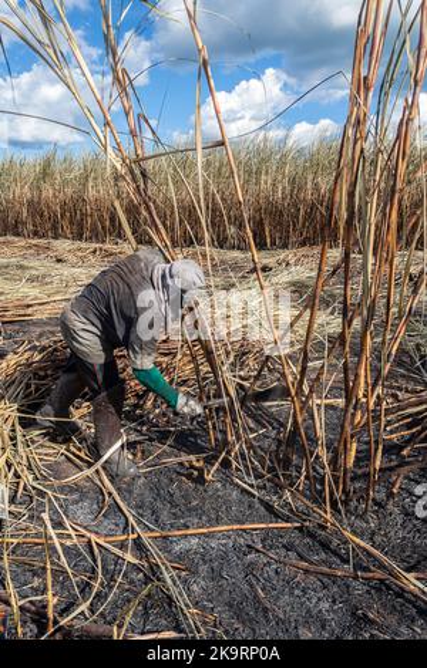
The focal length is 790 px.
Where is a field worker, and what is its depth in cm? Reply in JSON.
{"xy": [120, 326], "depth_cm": 389.4}
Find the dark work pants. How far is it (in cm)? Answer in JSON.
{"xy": [94, 374], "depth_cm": 403.7}
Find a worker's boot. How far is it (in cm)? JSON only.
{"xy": [111, 432], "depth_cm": 406.4}
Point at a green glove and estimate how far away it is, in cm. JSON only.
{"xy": [157, 385], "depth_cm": 387.8}
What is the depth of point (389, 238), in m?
3.121
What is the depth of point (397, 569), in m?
3.268
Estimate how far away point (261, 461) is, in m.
3.963
